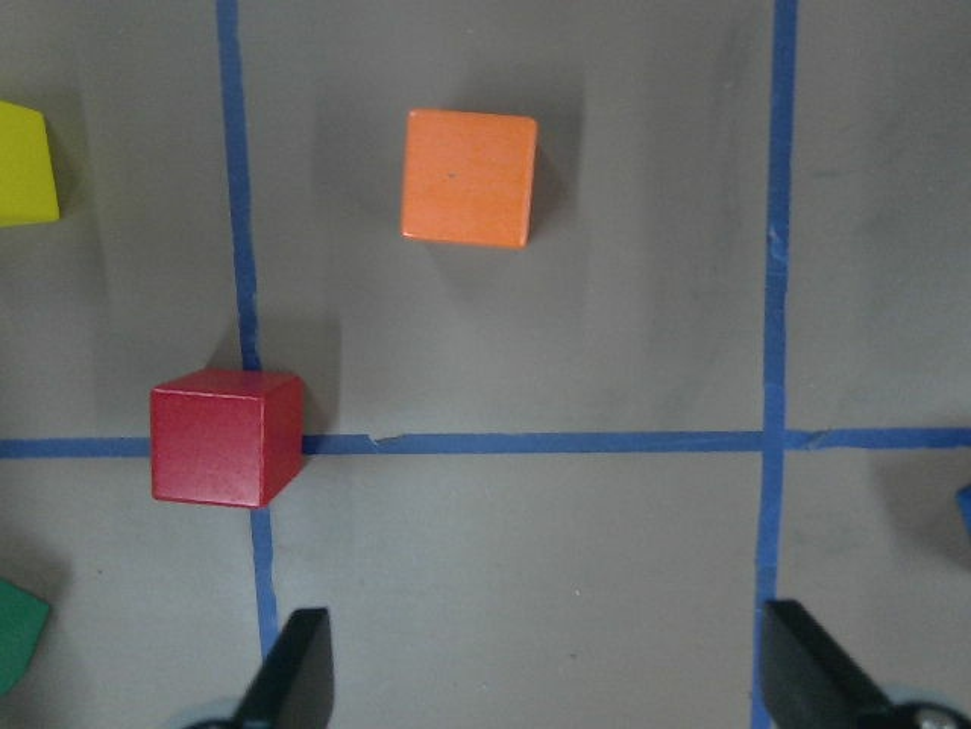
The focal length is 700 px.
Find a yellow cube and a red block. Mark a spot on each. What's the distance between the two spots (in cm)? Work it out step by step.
Yellow cube: at (28, 196), depth ≈ 30.5 cm
Red block: at (228, 429), depth ≈ 28.8 cm
Difference in the image plane ≈ 13.7 cm
Depth difference = 30.5 − 28.8 = 1.7 cm
Total distance = √(difference in the image plane² + depth difference²) = √(13.7² + 1.7²) = 13.8 cm
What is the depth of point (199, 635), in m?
0.358
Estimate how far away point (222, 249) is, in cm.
32.6
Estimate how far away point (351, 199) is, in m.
0.319
